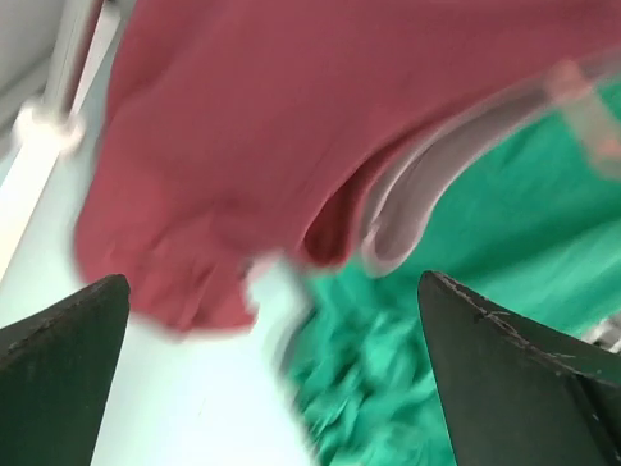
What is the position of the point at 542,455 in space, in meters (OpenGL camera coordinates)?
(0.038, -0.036, -0.084)

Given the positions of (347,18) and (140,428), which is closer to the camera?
(347,18)

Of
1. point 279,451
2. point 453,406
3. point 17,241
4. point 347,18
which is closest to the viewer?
point 453,406

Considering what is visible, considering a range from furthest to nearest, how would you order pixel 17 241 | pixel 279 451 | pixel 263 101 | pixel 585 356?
pixel 279 451 → pixel 17 241 → pixel 263 101 → pixel 585 356

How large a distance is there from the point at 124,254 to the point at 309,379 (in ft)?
0.629

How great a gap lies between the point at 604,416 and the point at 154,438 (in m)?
0.360

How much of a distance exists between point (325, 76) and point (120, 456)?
29.3 cm

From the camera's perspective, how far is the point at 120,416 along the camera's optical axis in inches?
14.22

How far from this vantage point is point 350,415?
1.437ft

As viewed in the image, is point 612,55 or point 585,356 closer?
point 585,356

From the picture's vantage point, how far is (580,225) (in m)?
0.377

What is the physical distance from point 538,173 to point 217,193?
245 millimetres

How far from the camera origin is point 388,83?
241 mm

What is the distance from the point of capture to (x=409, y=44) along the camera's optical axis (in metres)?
0.231

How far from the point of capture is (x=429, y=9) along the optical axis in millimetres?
220

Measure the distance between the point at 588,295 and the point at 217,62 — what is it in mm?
327

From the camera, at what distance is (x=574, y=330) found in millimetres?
429

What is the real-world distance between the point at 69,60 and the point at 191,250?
167mm

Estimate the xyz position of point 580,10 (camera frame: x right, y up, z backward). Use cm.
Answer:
(9.7, 8.0, -18.4)

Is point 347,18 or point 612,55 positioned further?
point 347,18

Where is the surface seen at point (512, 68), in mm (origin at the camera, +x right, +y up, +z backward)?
(79, 65, -200)

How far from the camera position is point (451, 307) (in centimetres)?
12.6

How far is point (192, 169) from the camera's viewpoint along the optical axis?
1.183 feet
